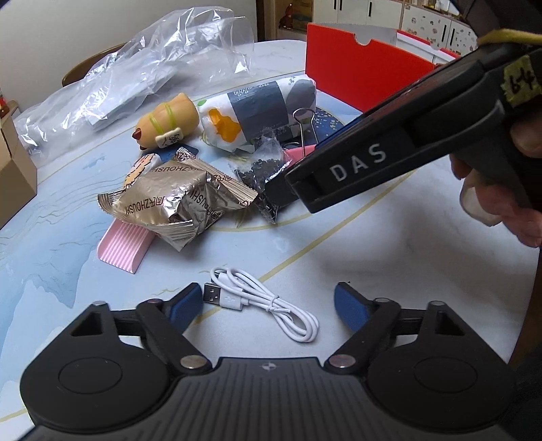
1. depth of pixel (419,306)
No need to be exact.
15 centimeters
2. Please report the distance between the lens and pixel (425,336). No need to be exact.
6 centimeters
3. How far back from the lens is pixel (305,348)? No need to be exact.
14 centimeters
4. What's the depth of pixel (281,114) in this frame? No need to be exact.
22 centimeters
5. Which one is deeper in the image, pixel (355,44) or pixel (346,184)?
pixel (355,44)
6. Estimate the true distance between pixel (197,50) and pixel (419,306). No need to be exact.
41 centimeters
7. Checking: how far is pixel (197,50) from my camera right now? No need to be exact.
30 centimeters
